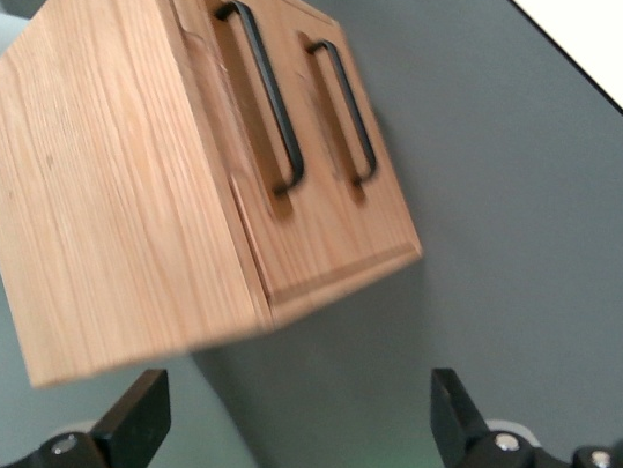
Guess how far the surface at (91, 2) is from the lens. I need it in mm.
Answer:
346 millimeters
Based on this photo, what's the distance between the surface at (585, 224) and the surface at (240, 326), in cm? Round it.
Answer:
39 centimeters
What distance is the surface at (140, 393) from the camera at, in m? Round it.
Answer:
0.13 meters
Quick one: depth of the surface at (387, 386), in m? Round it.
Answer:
0.63 meters
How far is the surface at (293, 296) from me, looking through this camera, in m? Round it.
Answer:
0.32 meters
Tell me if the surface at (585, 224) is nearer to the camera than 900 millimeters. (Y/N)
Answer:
Y
